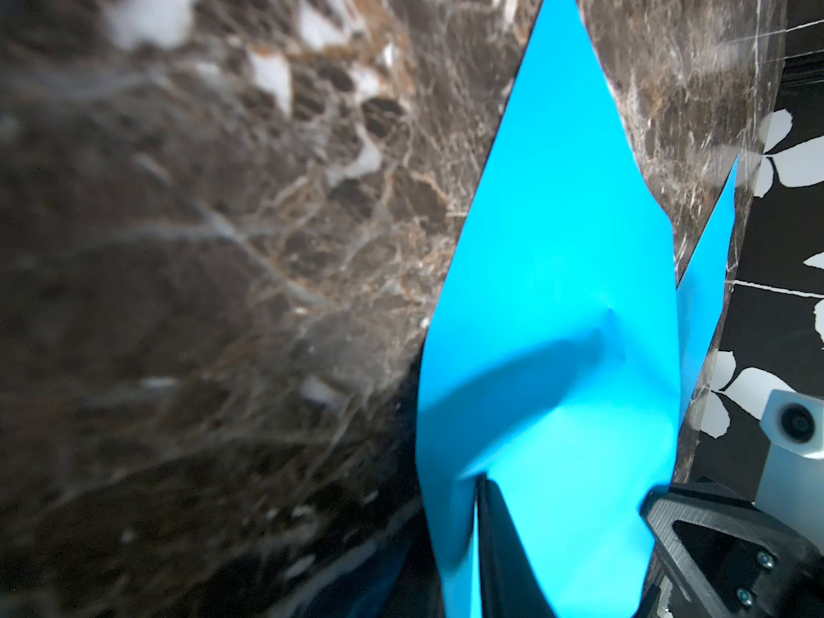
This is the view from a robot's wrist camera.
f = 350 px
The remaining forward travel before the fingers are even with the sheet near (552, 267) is 1.5 inches.
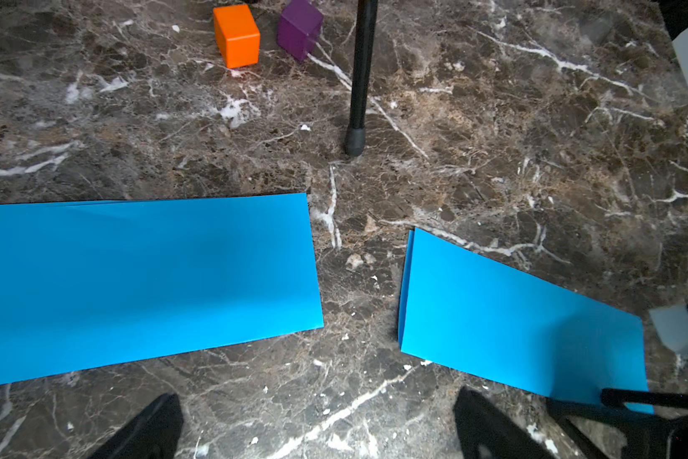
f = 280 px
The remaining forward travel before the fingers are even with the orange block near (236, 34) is 8.4 inches.
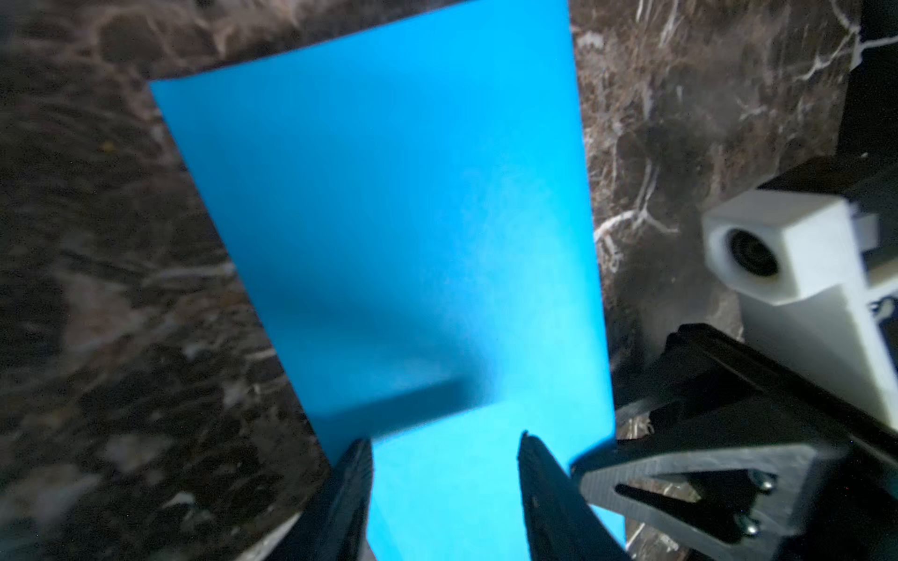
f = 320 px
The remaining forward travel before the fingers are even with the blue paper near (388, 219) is 0.5 inches.
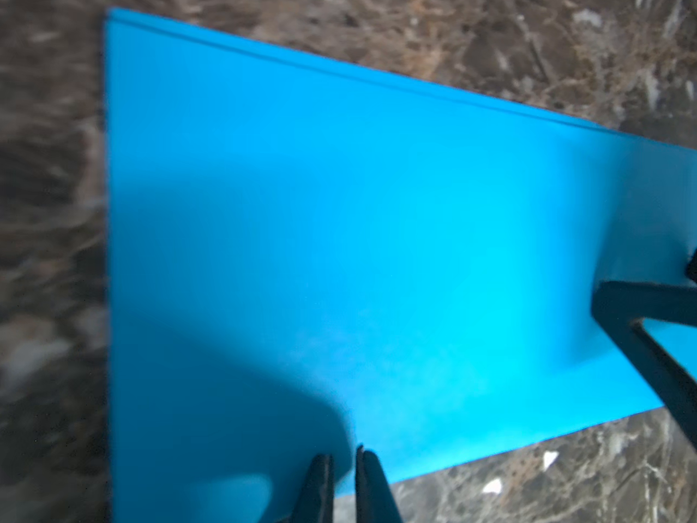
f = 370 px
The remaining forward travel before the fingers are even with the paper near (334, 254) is 0.9 inches.
